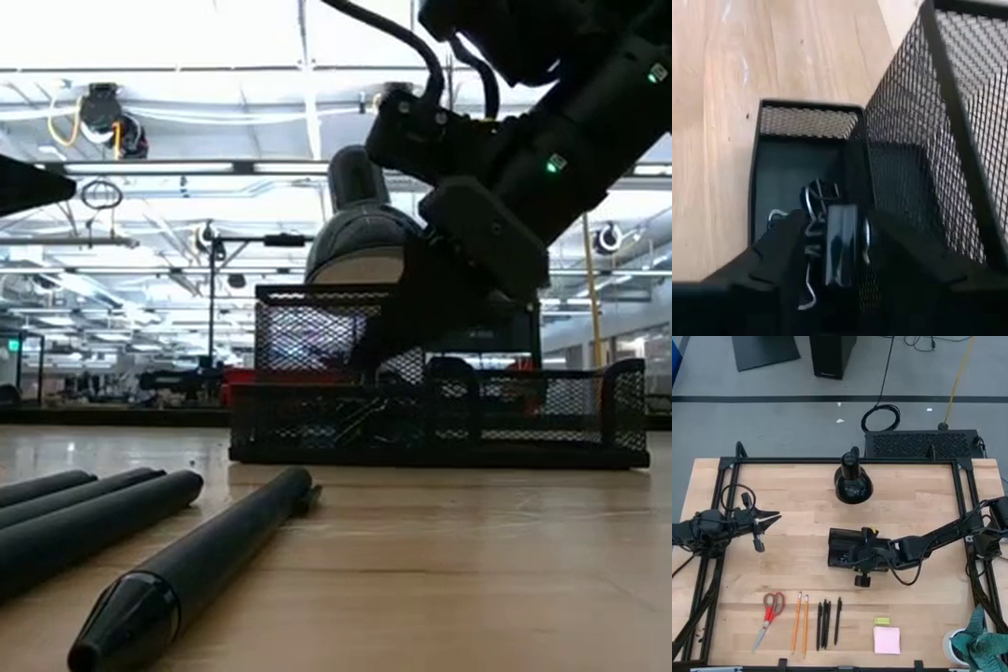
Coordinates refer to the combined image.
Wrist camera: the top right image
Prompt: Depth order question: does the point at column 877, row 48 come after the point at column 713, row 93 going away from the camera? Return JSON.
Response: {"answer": true}

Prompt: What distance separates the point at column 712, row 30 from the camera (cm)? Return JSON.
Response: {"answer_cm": 19.7}

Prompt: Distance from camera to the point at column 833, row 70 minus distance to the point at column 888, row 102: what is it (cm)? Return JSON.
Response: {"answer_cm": 7.2}

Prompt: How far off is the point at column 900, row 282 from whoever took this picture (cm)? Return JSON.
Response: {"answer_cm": 7.9}

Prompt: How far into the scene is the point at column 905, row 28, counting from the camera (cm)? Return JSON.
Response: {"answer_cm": 25.1}

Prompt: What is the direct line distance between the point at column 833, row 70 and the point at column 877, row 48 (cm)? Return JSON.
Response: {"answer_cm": 4.4}

